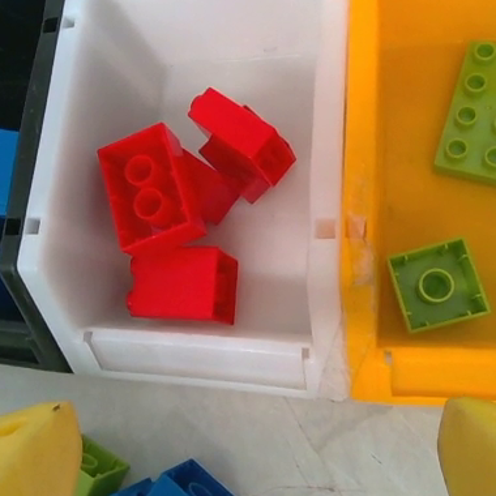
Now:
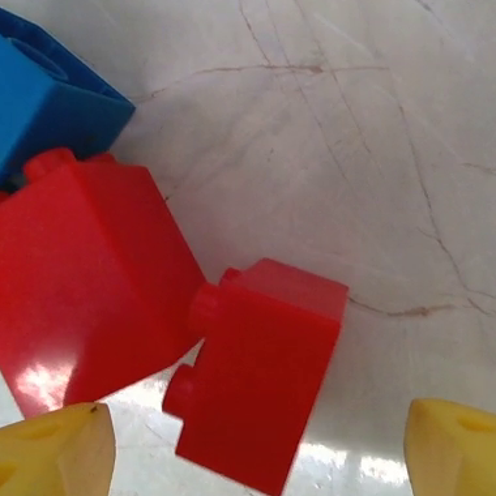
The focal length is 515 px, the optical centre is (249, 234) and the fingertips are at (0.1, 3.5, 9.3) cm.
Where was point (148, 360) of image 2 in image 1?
out of view
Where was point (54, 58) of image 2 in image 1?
[205, 484]
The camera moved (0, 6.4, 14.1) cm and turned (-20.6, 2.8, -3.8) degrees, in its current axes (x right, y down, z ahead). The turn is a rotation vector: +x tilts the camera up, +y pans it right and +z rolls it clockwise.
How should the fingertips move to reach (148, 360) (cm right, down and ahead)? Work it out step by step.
Same point in image 1: out of view, so can't triangulate
Estimated depth ≈ 8.5 cm
Right of the camera = (x - centre x) × depth / focal length = (148 - 249) × 8.5 / 515 = -1.7 cm
Down from the camera = (y - centre y) × depth / focal length = (360 - 234) × 8.5 / 515 = 2.1 cm
Offset = (right, down, depth) - fingertips = (-1.7, 2.1, 8.5) - (0.1, 3.5, 9.3) = (-1.8, -1.4, -0.8) cm
Between the fingers? maybe
